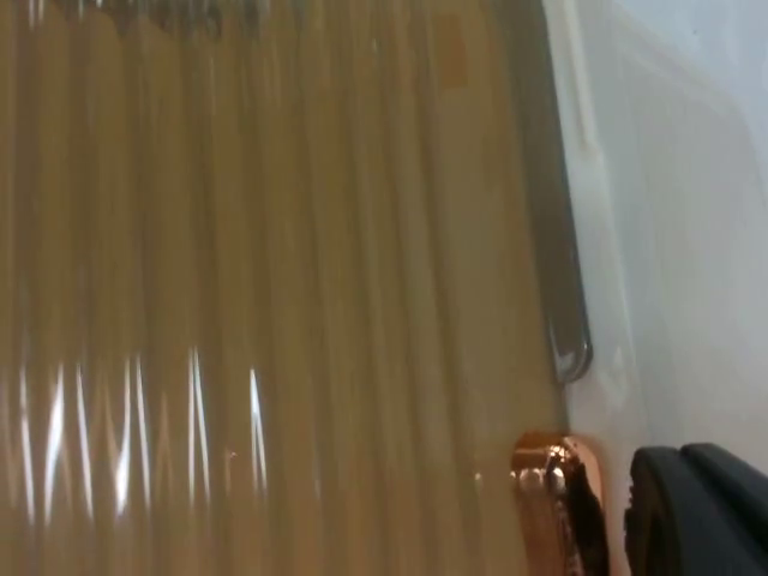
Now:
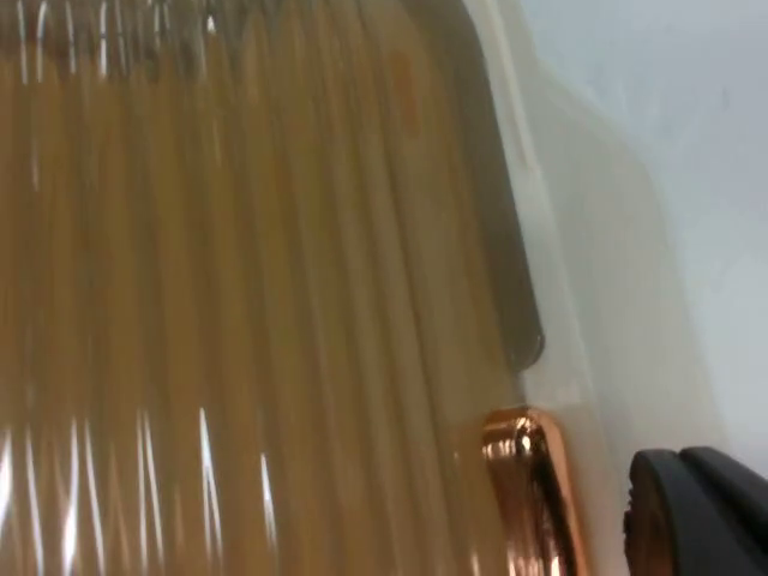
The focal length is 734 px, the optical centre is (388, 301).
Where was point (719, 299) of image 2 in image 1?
out of view
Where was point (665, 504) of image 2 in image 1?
on the gripper
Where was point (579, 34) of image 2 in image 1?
out of view
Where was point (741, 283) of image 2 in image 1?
out of view
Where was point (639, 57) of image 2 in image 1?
out of view
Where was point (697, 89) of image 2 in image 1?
out of view
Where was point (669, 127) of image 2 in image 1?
out of view
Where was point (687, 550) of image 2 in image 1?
on the gripper
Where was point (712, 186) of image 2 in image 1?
out of view
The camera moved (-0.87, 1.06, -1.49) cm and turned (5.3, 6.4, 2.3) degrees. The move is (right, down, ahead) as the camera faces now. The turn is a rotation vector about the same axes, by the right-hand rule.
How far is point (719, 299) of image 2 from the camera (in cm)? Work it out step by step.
Same point in image 1: out of view, so can't triangulate
Depth by eye: about 25.6 cm
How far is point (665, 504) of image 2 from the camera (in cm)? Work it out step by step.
Same point in image 1: it moves with the camera, so can't triangulate
Depth by eye: about 10.1 cm
